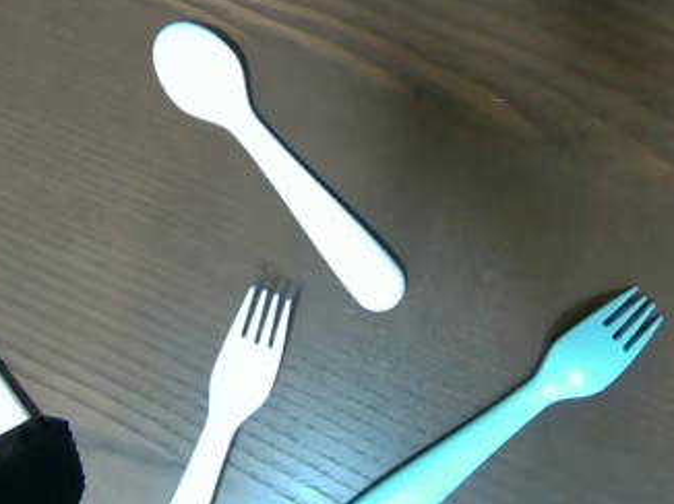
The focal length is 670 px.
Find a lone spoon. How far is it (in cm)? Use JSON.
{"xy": [276, 155], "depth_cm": 29.1}
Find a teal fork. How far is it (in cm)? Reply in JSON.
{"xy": [511, 424], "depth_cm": 27.0}
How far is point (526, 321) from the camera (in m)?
0.278
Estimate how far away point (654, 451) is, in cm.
26.9
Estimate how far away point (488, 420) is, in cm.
27.1
